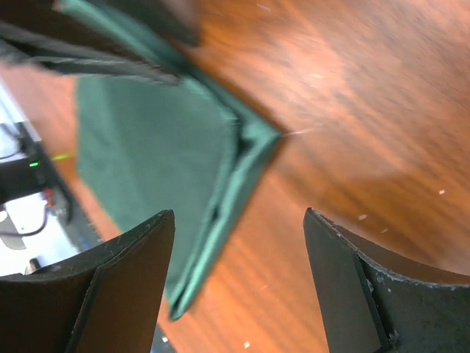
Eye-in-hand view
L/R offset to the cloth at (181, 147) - 1.8 inches left
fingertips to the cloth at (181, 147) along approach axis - 3.3 inches
